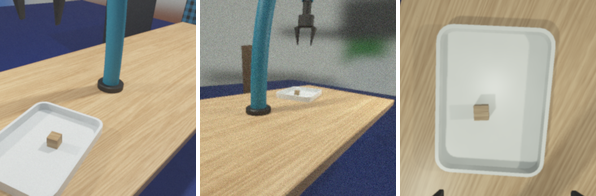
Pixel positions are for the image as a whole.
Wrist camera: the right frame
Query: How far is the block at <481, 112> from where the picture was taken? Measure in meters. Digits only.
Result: 0.348
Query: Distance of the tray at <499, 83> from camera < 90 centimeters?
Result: Yep.
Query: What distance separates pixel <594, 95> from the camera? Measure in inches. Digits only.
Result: 14.9
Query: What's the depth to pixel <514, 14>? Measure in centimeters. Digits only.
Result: 36.5
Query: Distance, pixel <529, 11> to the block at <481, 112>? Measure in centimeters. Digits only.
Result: 19.2
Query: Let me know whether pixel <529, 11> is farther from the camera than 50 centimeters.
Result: Nope.
